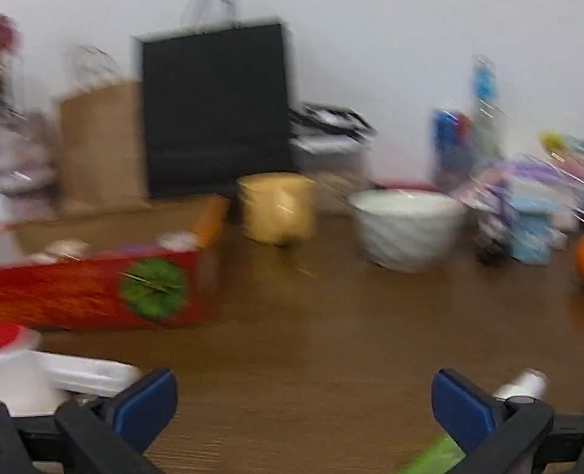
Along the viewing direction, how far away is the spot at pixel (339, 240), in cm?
58.8
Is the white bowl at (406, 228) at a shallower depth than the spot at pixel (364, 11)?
yes
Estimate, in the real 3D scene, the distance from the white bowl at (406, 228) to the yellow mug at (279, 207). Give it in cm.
17.6
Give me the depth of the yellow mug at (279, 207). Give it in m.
0.557
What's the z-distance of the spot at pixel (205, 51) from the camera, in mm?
670
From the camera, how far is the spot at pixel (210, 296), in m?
0.414
